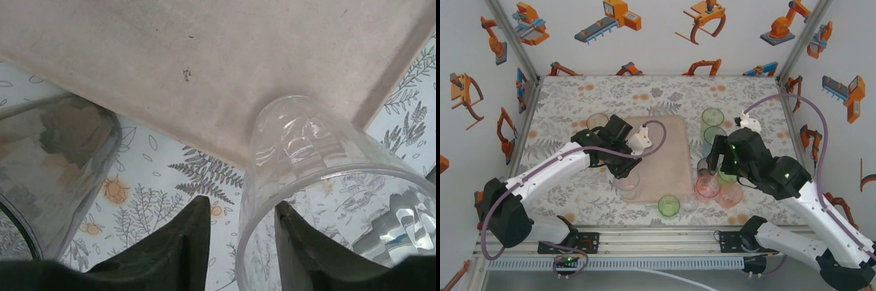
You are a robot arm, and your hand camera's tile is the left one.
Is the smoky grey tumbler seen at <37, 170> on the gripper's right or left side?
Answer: Left.
